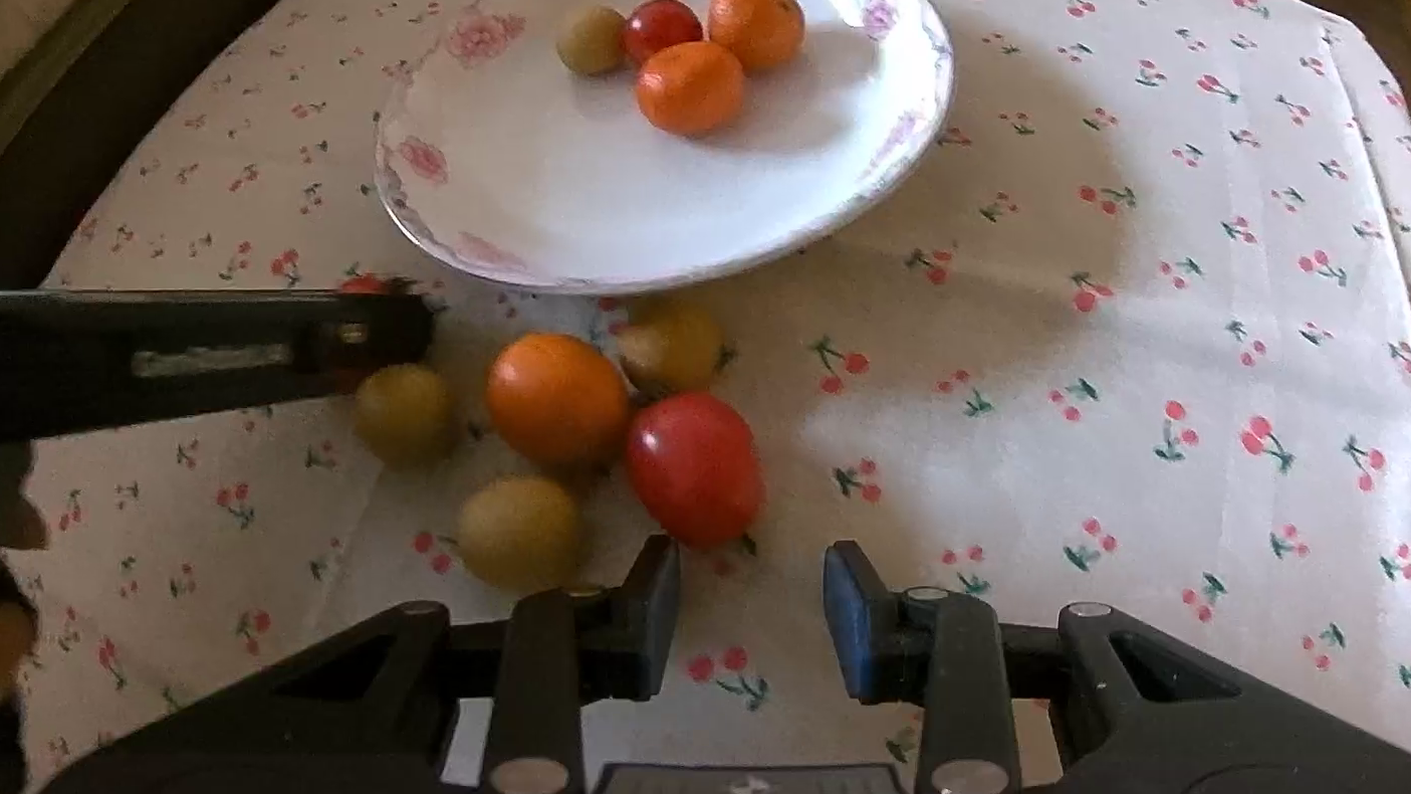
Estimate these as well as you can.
farther from lens, the small red tomato at pixel (693, 453) or the plate: The plate.
required jaw opening for the small red tomato at pixel (693, 453): 1.1 inches.
3D distance between the small red tomato at pixel (693, 453) and the plate at pixel (531, 176): 4.8 inches.
